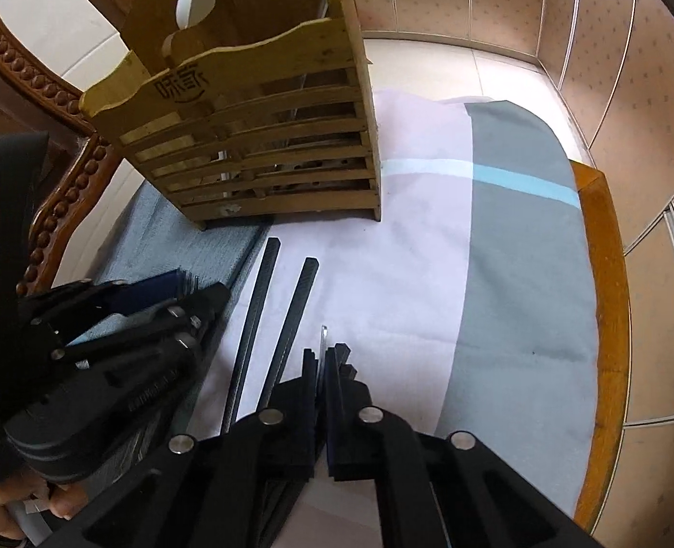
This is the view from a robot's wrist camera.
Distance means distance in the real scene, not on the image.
### What's the length of the vector from the spot at (422,358) to the spot at (309,396)?
They're about 0.085 meters apart.

### What's the camera-distance offset of the spot at (400,62) beyond the spot at (309,396)?
Approximately 0.972 meters.

### Am I right that the spot at (422,358) is closer to the camera than the spot at (183,459), or not? (yes/no)
no

### How far away does the spot at (489,258) sit from the point where this was shot?
I'd estimate 0.173 meters.

### Who's farther from the camera here, the spot at (503,241) or the spot at (186,165)?
The spot at (503,241).

### I'd like to know the distance between the spot at (183,459) and the spot at (186,165).
Around 0.147 meters.

